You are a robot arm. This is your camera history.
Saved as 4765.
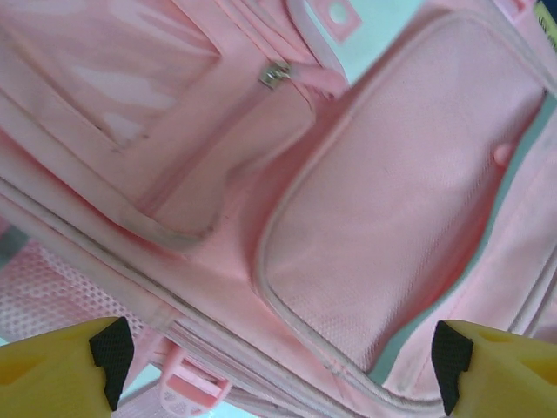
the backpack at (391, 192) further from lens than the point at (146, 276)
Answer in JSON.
{"result": true}
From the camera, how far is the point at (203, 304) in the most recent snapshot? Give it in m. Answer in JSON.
{"result_m": 0.144}
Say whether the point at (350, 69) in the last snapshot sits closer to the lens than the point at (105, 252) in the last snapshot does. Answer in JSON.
{"result": false}
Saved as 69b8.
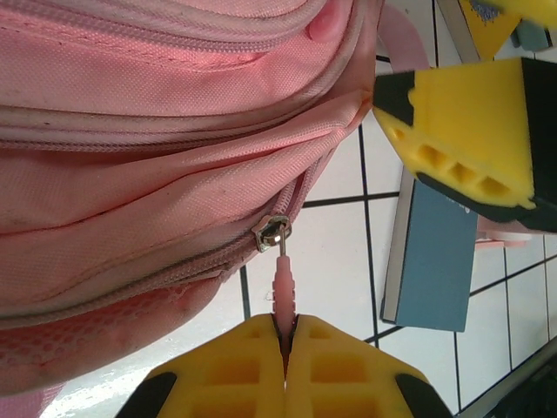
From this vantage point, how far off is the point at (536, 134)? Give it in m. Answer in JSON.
{"result_m": 0.118}
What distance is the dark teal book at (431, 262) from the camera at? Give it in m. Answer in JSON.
{"result_m": 0.259}
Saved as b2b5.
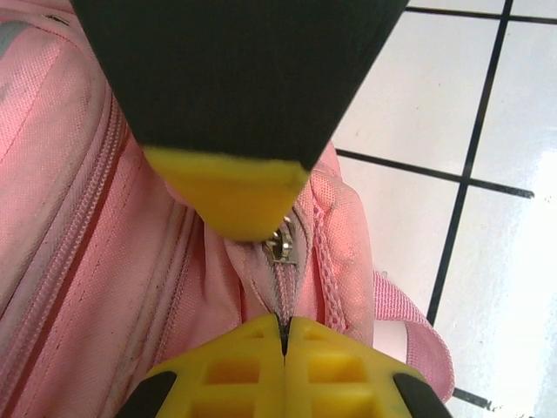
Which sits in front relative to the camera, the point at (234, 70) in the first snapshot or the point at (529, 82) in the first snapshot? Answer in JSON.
{"result": "point at (234, 70) in the first snapshot"}
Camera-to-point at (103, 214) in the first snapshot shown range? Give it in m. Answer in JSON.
{"result_m": 0.135}
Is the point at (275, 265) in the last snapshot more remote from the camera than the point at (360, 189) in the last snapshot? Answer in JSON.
{"result": false}
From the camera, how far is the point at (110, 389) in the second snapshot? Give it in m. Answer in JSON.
{"result_m": 0.151}
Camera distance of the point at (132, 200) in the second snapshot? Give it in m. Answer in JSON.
{"result_m": 0.130}
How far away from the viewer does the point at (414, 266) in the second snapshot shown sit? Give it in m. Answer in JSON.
{"result_m": 0.249}
